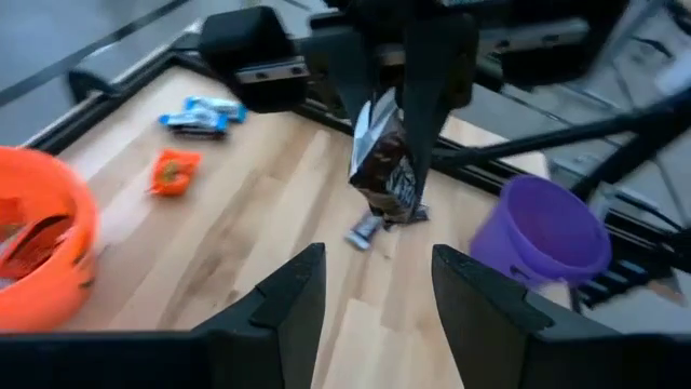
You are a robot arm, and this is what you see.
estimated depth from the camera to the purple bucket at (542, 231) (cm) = 50.4
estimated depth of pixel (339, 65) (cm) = 15.5
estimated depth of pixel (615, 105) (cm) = 298.0
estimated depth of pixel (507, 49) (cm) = 16.2
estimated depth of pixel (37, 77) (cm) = 158.1
